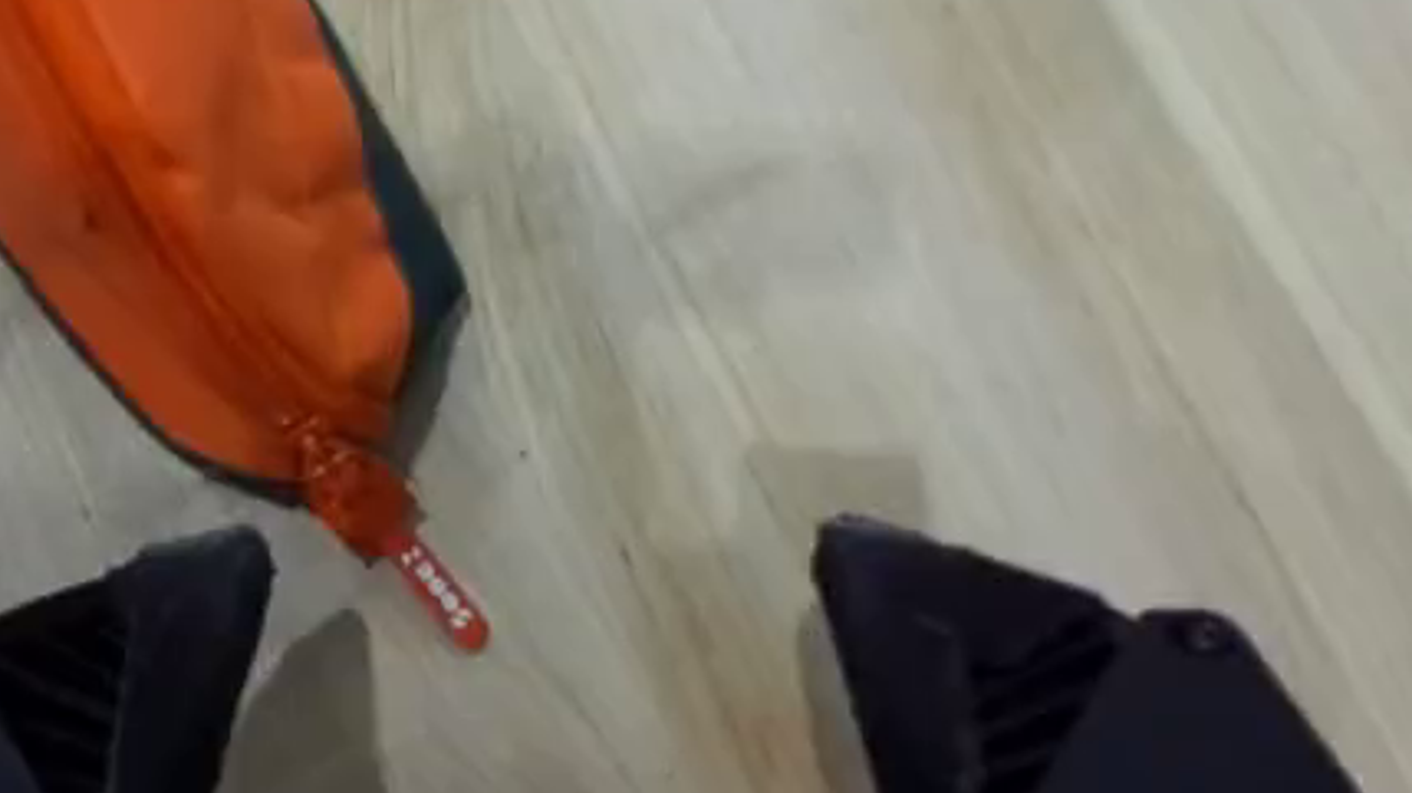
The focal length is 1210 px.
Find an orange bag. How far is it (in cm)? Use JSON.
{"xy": [143, 116], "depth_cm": 19.3}
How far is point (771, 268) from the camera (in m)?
0.284
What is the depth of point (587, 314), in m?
0.280
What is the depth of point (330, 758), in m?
0.259
